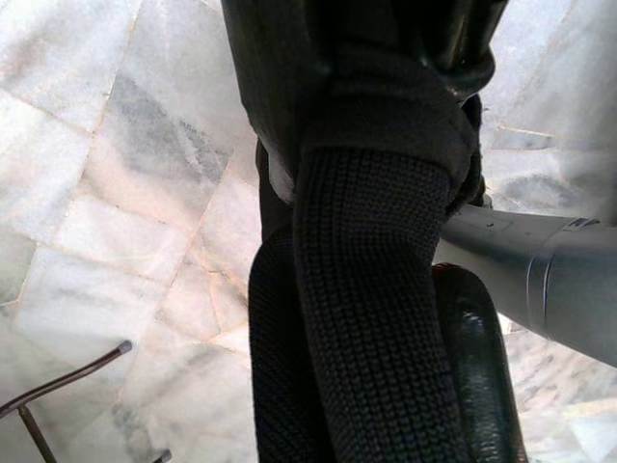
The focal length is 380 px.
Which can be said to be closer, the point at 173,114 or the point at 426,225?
the point at 426,225

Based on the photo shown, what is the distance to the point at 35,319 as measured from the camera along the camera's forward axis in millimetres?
858

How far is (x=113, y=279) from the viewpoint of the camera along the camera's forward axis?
835mm

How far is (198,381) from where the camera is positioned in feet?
3.213

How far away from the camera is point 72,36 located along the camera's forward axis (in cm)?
64.1

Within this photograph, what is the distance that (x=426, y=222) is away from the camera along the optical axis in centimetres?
6.2

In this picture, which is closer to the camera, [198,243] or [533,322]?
[533,322]

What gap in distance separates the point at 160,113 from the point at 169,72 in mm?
73

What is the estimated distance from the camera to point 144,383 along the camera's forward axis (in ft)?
3.164

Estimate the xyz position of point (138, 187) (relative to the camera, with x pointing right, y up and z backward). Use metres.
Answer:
(-0.334, 0.101, -0.755)

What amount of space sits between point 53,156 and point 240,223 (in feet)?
1.213

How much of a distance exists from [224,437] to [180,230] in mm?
635

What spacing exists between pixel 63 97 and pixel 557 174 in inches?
38.13

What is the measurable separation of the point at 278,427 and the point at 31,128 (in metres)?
0.839

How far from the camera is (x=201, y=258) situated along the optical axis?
83.5 centimetres

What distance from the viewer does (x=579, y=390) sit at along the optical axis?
1059mm

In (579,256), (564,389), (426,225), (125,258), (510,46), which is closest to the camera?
(426,225)

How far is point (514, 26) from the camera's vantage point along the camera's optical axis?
2.200 ft

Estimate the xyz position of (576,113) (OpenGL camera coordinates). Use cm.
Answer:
(52.2, 24.5, -74.3)

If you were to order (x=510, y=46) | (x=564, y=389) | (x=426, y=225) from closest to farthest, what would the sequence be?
(x=426, y=225), (x=510, y=46), (x=564, y=389)

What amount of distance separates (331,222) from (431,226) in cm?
1.8

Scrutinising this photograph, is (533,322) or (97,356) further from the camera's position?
(97,356)

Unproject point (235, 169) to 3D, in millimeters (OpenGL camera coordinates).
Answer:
(-144, 138, -765)
